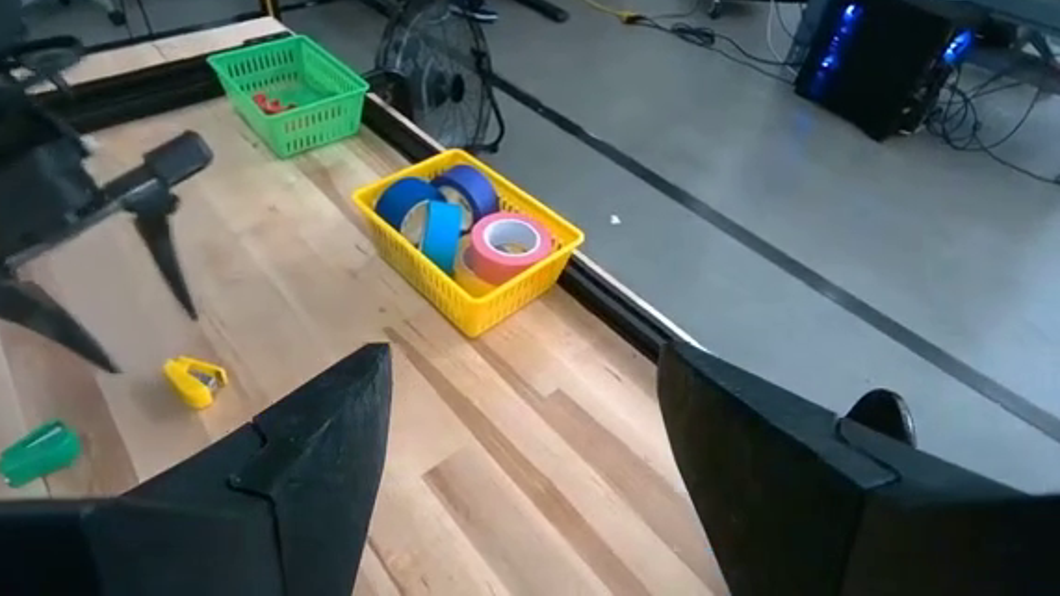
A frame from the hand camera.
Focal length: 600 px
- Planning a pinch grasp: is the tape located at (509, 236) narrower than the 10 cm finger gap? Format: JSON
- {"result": true}
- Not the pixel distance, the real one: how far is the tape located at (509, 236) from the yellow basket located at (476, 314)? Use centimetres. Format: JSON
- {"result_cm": 7.5}
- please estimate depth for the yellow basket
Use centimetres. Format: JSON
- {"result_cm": 41.3}
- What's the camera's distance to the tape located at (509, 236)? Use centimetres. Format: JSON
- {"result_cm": 45.6}
